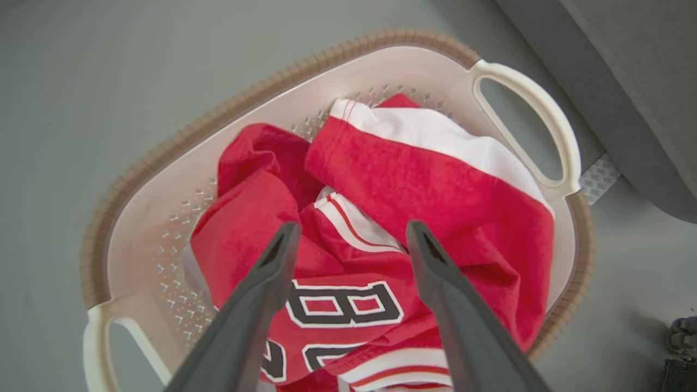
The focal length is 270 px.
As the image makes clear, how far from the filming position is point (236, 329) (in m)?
0.06

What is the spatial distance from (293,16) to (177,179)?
0.29m

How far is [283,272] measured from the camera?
8.6 cm

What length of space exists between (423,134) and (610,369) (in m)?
0.41

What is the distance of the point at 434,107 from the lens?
0.23 m

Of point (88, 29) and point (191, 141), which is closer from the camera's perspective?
point (191, 141)

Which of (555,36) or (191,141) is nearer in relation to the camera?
(191,141)

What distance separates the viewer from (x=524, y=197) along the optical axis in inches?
6.69

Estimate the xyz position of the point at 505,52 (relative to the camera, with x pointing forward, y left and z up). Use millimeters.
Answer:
(368, -221, 220)

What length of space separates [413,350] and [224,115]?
181 millimetres

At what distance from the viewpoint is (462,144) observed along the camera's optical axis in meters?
0.19

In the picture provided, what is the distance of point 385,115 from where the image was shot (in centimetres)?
20.6

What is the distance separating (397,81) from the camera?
0.23m

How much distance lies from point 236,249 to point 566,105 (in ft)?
1.46

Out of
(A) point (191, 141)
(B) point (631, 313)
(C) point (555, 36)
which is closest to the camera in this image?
(A) point (191, 141)

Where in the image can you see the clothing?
(413,179)

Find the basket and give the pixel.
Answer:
[163, 179]

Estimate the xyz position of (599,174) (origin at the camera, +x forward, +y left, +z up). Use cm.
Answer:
(35.6, -34.7, 4.6)

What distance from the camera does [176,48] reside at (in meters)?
0.32
